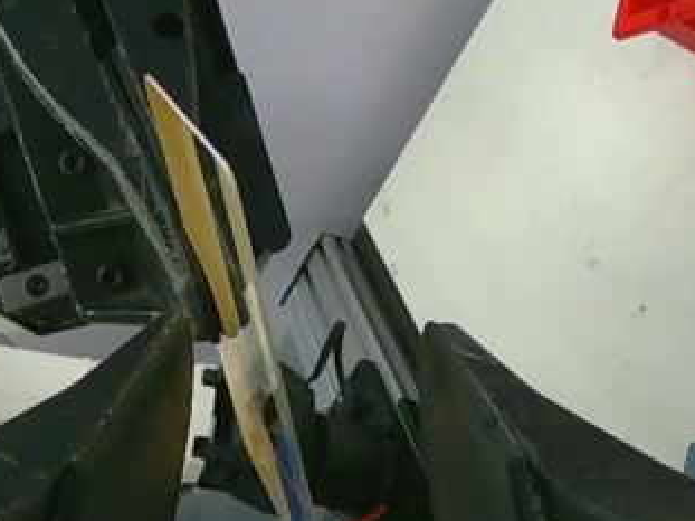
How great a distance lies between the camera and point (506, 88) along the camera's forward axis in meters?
0.674

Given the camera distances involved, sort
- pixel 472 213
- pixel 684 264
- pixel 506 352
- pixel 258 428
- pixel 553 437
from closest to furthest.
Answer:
pixel 553 437, pixel 258 428, pixel 684 264, pixel 506 352, pixel 472 213

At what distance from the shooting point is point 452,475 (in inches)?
4.52

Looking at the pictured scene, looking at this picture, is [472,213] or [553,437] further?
[472,213]

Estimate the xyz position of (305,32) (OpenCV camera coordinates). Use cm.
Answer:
(-3.7, -20.1, 76.7)

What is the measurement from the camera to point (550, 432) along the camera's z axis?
0.309 ft

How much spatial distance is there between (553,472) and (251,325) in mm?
87

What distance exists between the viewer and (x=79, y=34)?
0.642ft

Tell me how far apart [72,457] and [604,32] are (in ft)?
1.858

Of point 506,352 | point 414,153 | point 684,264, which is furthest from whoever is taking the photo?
point 414,153

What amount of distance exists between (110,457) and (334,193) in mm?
767

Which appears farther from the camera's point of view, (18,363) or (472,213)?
(472,213)

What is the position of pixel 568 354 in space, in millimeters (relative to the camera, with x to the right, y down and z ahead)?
(129, 55, 521)

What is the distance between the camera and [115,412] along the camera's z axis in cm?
9.7

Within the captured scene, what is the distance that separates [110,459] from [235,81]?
163mm

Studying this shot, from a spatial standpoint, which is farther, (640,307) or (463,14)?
(463,14)

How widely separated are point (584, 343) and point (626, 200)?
3.45 inches

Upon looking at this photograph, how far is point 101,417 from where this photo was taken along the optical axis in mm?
97

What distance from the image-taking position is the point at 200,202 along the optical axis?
15.7cm

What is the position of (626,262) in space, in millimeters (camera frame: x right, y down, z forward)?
(158, 1, 504)

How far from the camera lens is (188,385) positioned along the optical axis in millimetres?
140

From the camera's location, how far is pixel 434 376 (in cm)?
13.1

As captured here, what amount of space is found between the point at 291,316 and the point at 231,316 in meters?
0.721
